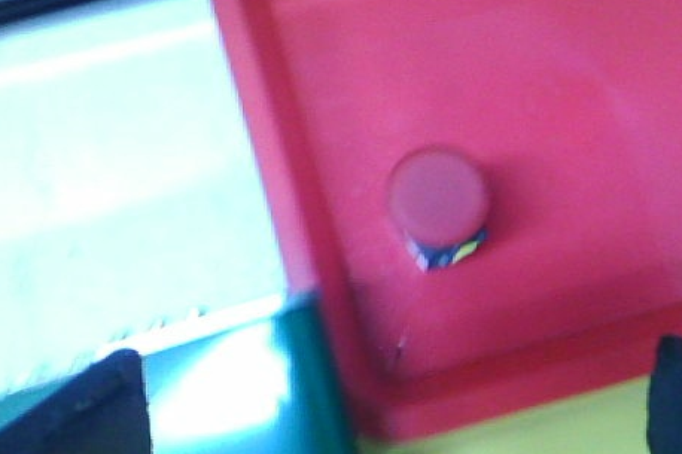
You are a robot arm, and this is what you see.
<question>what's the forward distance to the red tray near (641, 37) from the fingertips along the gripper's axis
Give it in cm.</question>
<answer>I'd say 25.8 centimetres.</answer>
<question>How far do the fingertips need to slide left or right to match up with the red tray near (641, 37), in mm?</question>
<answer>For the red tray near (641, 37): 112 millimetres right.</answer>
